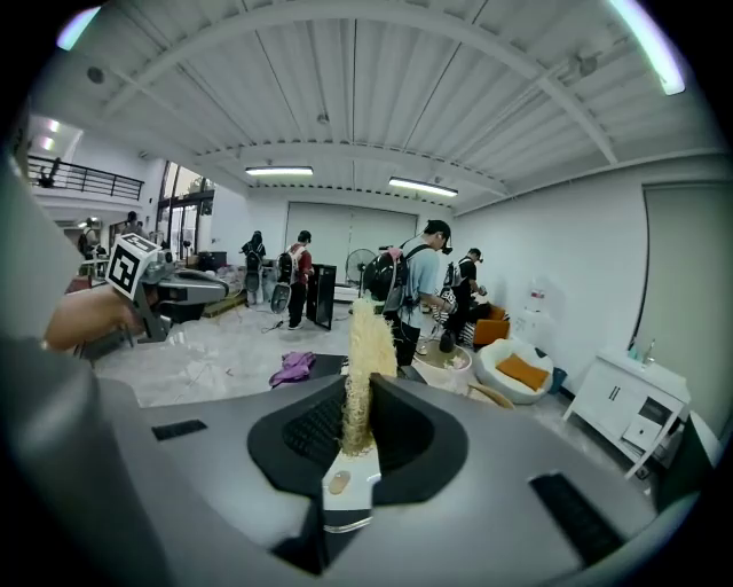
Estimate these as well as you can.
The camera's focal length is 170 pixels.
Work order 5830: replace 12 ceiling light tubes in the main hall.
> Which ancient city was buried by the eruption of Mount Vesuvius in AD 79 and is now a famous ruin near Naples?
Pompeii
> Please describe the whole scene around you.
The room has white walls, a ribbed white ceiling with strip lights, and a pale marbled floor. Several people with backpacks stand around it, and another hand-held device with a black-and-white marker is at the left. On the right are a round white chair with an orange cushion and a white cabinet.
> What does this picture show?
It shows a wide fisheye view of a bright white room where several people wearing backpacks are standing and working, with a gripper in the foreground.
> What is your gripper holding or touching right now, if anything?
A tan, fibrous scrubber with a whitish handle
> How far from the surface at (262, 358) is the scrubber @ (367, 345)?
~2.2 m
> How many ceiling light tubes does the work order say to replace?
The work order says to replace 12 ceiling light tubes.
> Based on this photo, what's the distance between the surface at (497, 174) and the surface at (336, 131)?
~2.6 m
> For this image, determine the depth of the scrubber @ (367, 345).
~0.1 m
